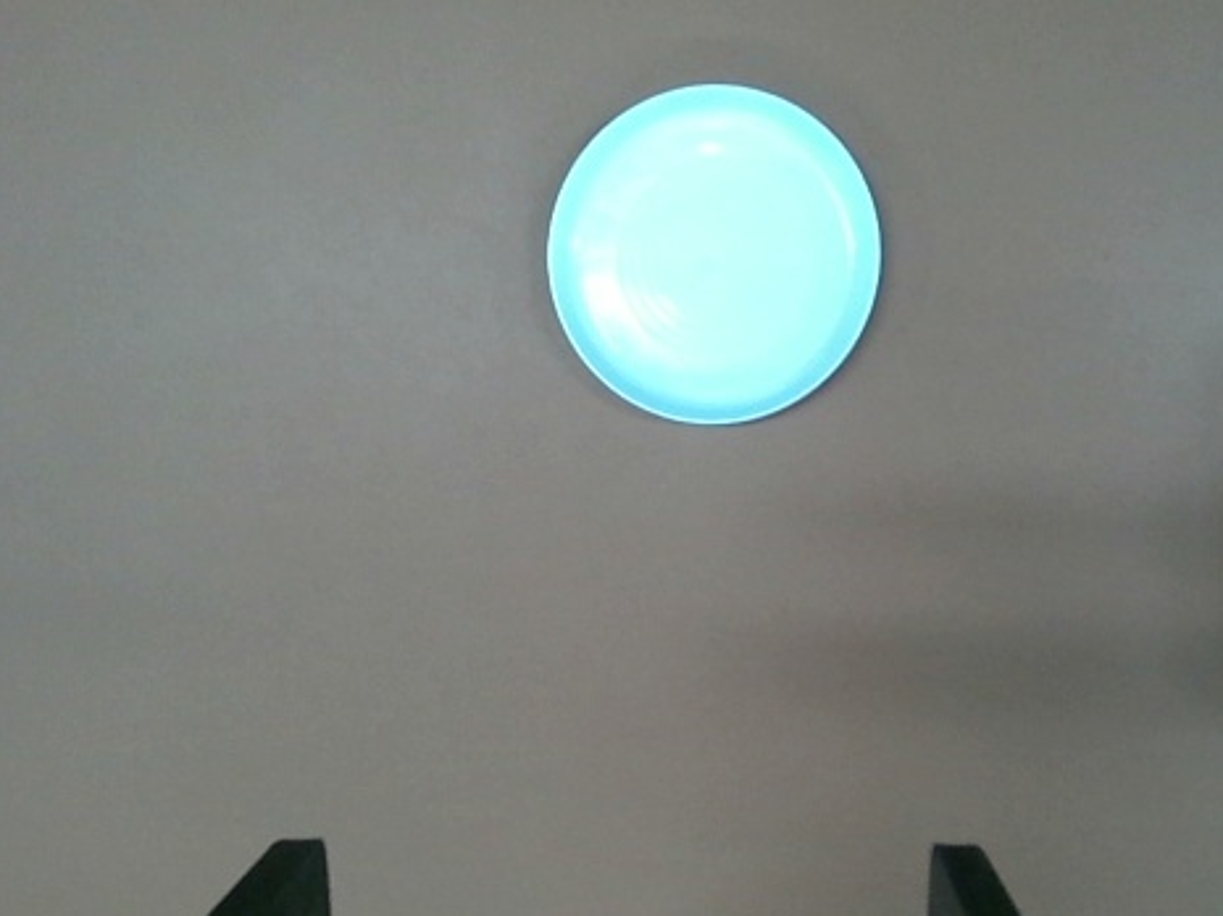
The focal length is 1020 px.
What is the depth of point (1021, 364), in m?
0.586
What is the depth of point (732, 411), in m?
0.587
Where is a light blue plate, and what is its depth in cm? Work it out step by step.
Position in the image: (716, 243)
Edges: (597, 136), (833, 373)
Size in the image = √((833 - 597)² + (373 - 136)²) = 334 px
True size ≈ 18.7 cm
Distance from the camera = focal length × true size / size in the image = 1020 × 18.7 / 334 = 57.1 cm
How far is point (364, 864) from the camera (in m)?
0.649
